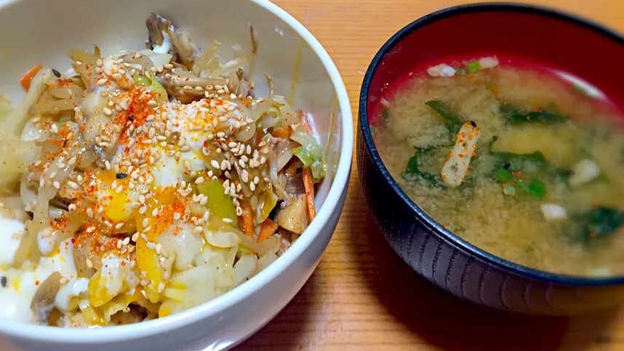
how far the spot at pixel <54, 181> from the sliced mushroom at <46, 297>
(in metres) Close to 0.043 m.
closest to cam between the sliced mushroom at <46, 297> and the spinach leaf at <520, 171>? That would be the sliced mushroom.
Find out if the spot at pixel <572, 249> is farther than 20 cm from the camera Yes
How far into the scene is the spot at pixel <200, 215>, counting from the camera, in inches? 10.1 in, roughly.
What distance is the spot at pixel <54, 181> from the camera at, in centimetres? Maybe 26.3 cm.
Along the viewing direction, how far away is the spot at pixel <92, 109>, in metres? Approximately 0.276 m.
